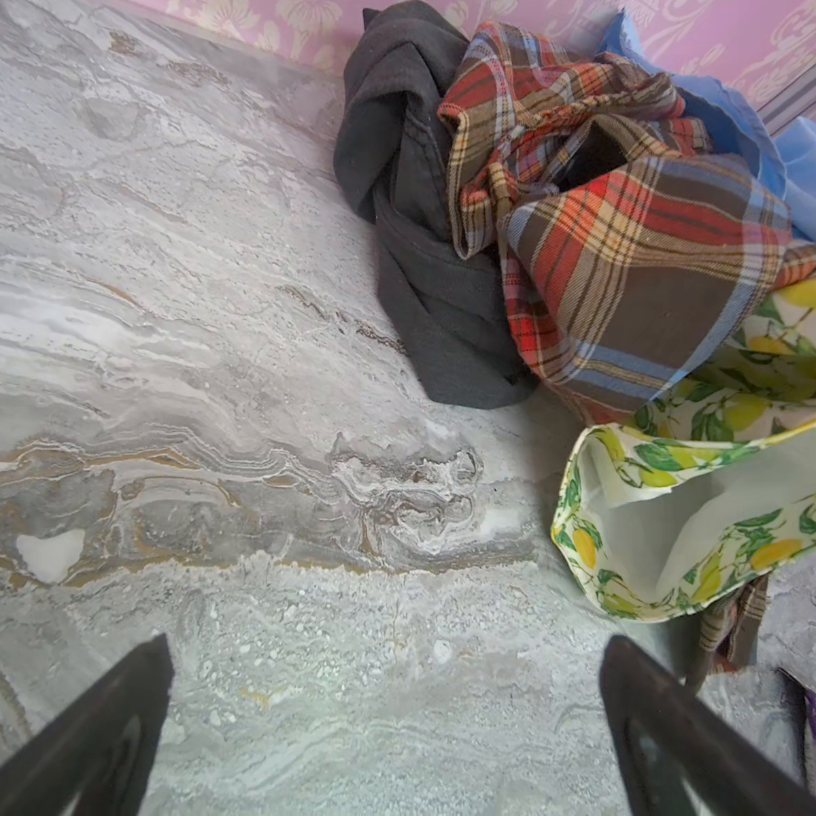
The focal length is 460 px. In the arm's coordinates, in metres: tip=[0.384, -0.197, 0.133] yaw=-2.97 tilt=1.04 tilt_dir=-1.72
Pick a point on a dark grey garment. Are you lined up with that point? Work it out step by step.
Dark grey garment: at (442, 293)
Where the gripper would land, going straight down: (237, 666)
Offset right in the picture ≈ 0.081 m
Offset up in the picture ≈ 0.179 m
Picture right, in the arm's axes = (cos(yaw), sin(yaw)) = (cos(-2.97), sin(-2.97)) = (-0.985, -0.171)
Picture up, in the arm's axes = (-sin(yaw), cos(yaw)) = (0.171, -0.985)
Move = offset right × picture right + offset up × picture up = 0.081 × (-0.985, -0.171) + 0.179 × (0.171, -0.985) = (-0.049, -0.190) m
Target = tip + move = (0.384, -0.197) + (-0.049, -0.190) = (0.335, -0.387) m
Length of the move = √((-0.049)² + (-0.190)²) = 0.196 m
Lined up (within 0.02 m)? 0.196 ≥ 0.02, so no
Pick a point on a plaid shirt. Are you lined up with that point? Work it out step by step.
Plaid shirt: at (637, 228)
Where the gripper would land, going straight down: (237, 666)
Offset right in the picture ≈ 0.124 m
Offset up in the picture ≈ 0.164 m
Picture right, in the arm's axes = (cos(yaw), sin(yaw)) = (cos(-2.97), sin(-2.97)) = (-0.985, -0.171)
Picture up, in the arm's axes = (-sin(yaw), cos(yaw)) = (0.171, -0.985)
Move = offset right × picture right + offset up × picture up = 0.124 × (-0.985, -0.171) + 0.164 × (0.171, -0.985) = (-0.094, -0.183) m
Target = tip + move = (0.384, -0.197) + (-0.094, -0.183) = (0.290, -0.380) m
Length of the move = √((-0.094)² + (-0.183)²) = 0.206 m
Lined up (within 0.02 m)? 0.206 ≥ 0.02, so no
